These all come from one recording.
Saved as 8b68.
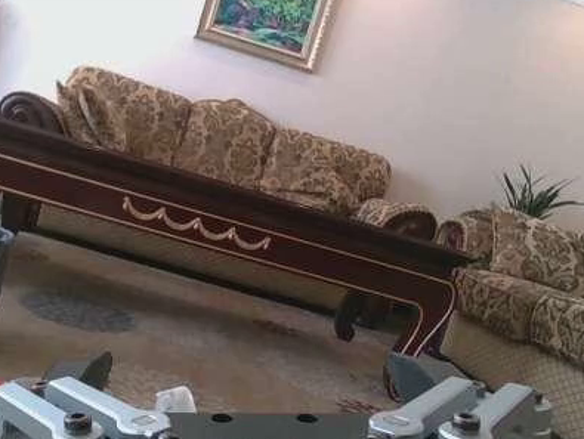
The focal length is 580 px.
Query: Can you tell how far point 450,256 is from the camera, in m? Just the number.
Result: 1.81
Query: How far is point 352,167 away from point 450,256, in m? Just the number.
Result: 1.78
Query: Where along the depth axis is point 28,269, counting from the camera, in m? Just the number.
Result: 2.02
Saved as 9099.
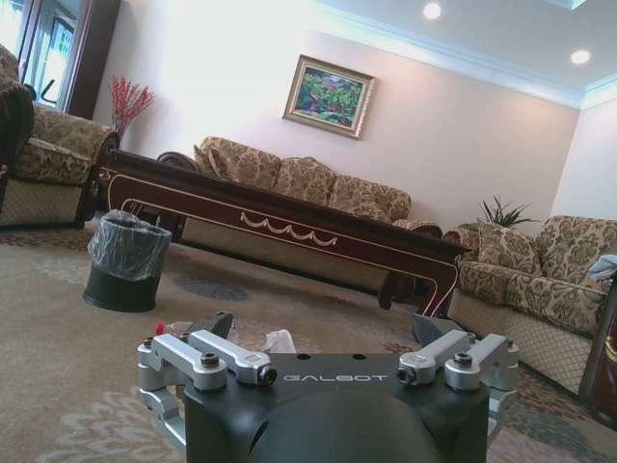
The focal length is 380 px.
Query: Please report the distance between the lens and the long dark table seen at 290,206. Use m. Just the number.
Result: 1.70
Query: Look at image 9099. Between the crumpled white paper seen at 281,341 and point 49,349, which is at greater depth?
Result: crumpled white paper seen at 281,341
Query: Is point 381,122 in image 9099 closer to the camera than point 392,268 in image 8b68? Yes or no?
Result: No.
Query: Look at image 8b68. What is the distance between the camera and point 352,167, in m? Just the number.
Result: 3.54
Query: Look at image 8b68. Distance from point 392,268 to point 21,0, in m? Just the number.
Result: 3.01
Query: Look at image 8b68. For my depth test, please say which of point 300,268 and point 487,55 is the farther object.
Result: point 487,55
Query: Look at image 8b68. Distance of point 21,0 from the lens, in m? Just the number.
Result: 3.46
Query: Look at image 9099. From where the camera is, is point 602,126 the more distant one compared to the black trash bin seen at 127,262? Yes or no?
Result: Yes.
